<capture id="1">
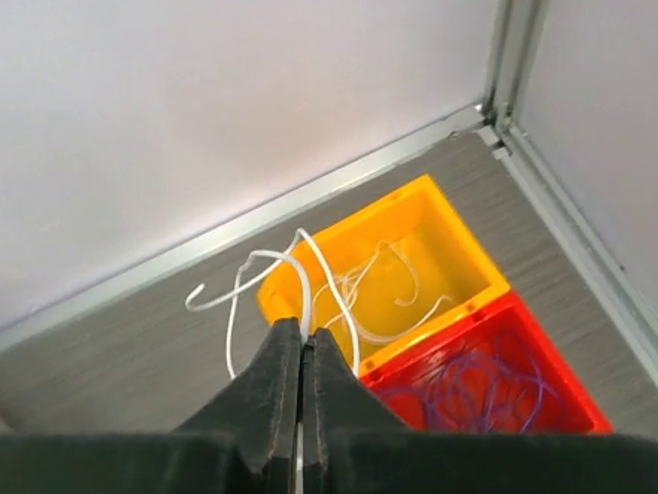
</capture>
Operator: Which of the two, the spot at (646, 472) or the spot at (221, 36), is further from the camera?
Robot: spot at (221, 36)
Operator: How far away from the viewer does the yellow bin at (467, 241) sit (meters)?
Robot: 0.467
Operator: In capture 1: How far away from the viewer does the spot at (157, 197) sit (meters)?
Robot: 0.530
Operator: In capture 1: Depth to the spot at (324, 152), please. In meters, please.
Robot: 0.583
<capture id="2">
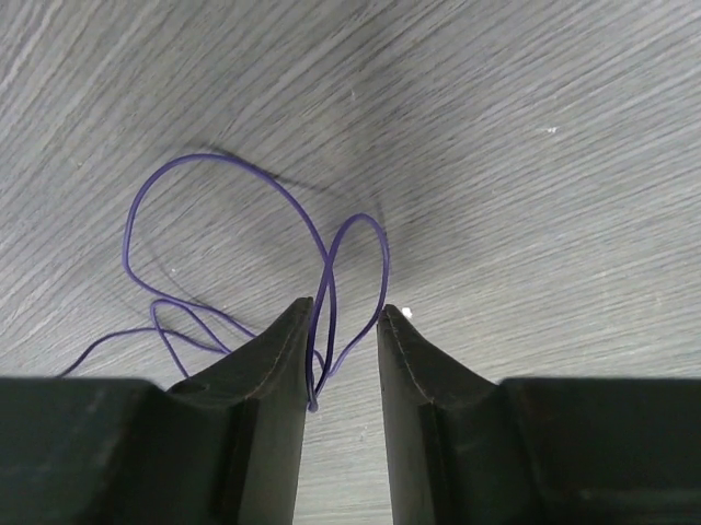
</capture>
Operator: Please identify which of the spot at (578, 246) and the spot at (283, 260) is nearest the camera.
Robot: spot at (578, 246)
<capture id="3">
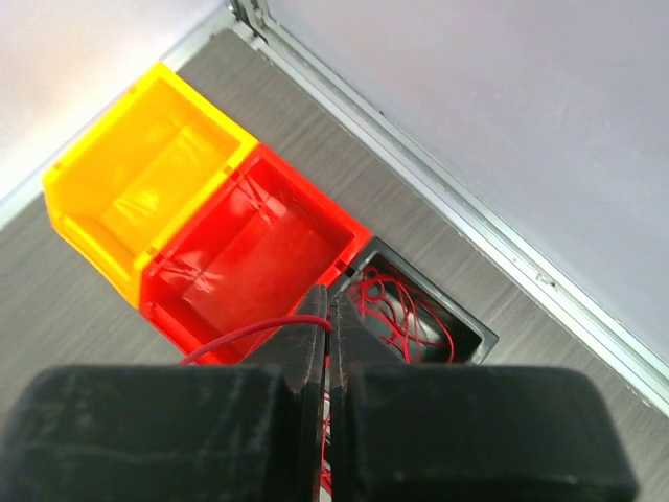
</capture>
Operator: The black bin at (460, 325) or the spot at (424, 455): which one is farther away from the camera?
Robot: black bin at (460, 325)
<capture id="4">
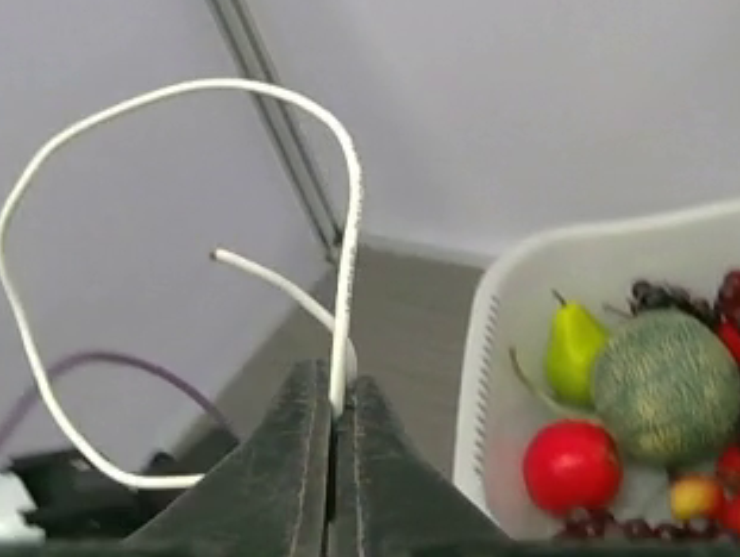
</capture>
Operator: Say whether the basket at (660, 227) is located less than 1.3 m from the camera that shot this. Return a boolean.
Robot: True
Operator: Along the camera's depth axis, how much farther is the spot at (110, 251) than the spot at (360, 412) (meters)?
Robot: 0.842
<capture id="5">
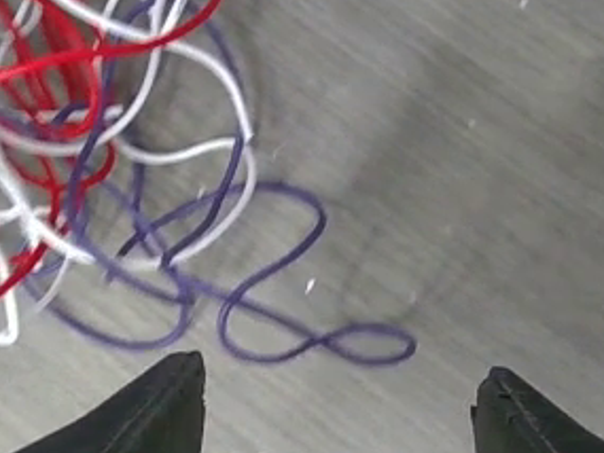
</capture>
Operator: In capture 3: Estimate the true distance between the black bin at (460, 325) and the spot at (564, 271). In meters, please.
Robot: 0.167
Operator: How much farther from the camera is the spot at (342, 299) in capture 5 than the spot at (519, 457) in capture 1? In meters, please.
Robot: 0.159
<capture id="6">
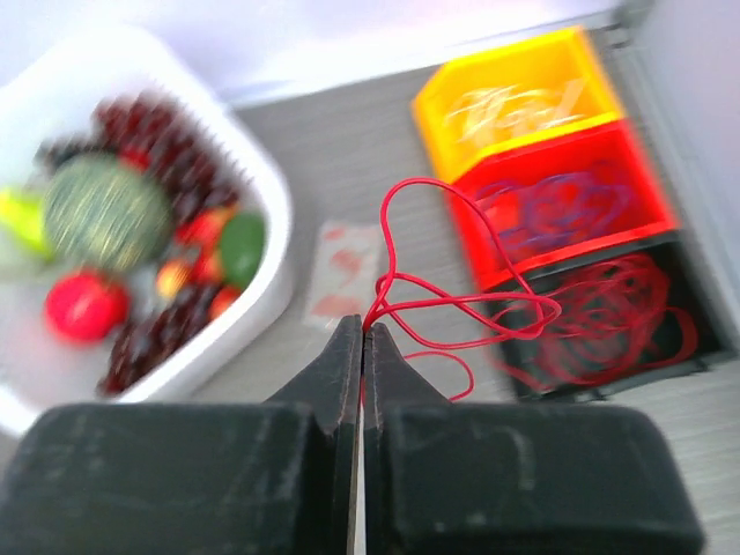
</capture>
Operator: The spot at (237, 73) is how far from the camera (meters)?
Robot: 0.583
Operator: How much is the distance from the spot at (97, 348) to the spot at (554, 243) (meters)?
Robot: 0.497
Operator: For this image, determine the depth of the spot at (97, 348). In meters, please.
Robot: 0.475
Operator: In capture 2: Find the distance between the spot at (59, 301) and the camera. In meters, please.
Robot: 0.205
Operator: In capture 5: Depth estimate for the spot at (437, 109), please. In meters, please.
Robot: 0.176
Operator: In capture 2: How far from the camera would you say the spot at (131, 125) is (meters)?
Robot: 0.135
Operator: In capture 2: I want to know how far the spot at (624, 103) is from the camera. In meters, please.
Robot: 0.104
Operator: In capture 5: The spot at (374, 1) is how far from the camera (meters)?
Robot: 0.177
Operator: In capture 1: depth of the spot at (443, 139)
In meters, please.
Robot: 0.612
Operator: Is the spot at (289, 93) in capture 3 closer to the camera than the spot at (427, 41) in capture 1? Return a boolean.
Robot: True
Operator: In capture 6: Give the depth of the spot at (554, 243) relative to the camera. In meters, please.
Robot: 0.481
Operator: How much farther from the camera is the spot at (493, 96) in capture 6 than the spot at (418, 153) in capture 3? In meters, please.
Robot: 0.076
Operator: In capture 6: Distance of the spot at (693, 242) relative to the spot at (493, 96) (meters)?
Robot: 0.268
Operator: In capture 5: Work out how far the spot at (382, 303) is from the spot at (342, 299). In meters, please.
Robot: 0.010
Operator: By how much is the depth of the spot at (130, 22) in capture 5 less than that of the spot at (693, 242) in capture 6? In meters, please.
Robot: 0.280
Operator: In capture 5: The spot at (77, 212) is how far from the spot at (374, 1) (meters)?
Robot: 0.092
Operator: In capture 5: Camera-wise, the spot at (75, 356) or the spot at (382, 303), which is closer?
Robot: spot at (382, 303)
